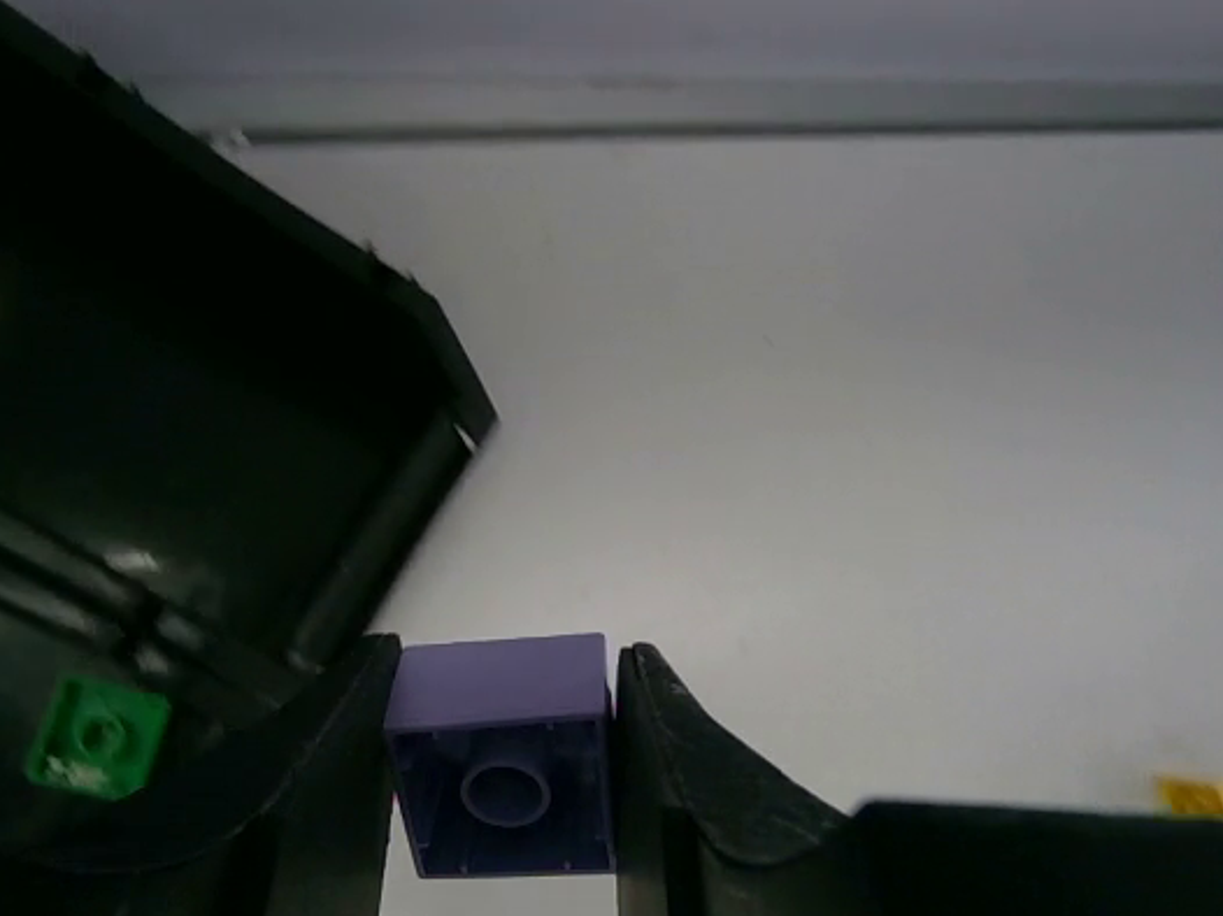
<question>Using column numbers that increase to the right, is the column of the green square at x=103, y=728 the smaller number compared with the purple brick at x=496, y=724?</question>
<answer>yes</answer>
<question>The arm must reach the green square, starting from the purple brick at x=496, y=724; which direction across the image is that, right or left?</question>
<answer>left</answer>
